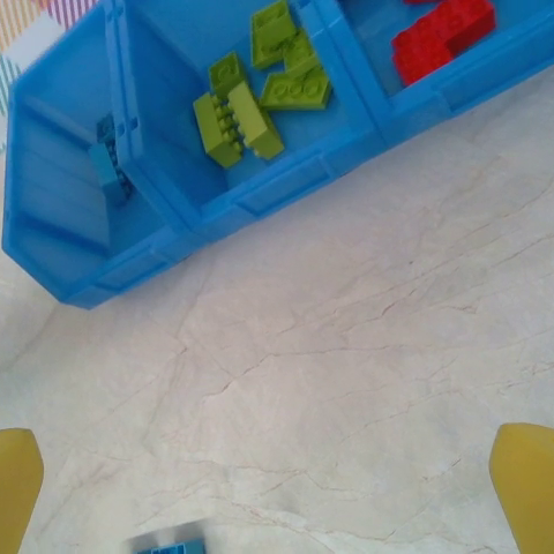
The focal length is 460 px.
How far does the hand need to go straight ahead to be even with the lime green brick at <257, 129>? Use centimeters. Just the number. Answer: 31.7
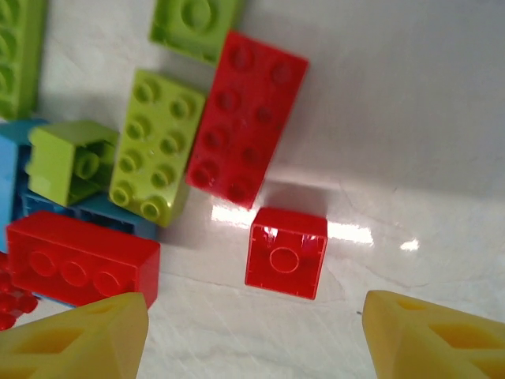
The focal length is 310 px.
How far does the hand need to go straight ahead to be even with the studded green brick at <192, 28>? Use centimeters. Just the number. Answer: 7.1
